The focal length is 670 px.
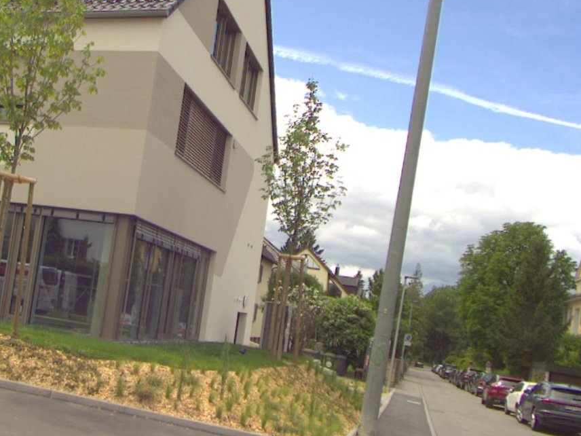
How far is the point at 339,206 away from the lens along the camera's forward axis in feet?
52.0

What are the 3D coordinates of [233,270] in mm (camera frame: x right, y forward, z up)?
(-1912, 22445, -1697)

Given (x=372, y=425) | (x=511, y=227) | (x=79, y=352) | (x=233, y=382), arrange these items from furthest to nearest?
(x=511, y=227) → (x=372, y=425) → (x=233, y=382) → (x=79, y=352)

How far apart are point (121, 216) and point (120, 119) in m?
2.06

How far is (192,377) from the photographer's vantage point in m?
9.88

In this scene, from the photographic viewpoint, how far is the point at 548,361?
5563 centimetres

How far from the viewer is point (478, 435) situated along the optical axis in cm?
1808

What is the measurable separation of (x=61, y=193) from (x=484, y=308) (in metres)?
61.6

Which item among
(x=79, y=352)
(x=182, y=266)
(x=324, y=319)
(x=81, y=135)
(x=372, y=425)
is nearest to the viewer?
(x=79, y=352)

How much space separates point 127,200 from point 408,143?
18.8ft

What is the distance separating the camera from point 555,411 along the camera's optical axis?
915 inches

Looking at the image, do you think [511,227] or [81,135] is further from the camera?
[511,227]

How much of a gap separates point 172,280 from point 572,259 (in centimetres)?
6338

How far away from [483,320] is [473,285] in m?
7.27

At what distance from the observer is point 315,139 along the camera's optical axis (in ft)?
52.2

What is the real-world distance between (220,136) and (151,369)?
11.5 meters

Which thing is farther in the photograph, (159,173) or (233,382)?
(159,173)

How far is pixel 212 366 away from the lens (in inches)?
431

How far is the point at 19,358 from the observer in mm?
8730

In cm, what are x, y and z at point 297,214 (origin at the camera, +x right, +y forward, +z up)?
(11, 1532, 8)

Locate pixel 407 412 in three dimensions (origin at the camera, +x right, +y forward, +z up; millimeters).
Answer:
(3438, 21056, -5674)

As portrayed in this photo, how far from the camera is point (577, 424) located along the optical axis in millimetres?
23080
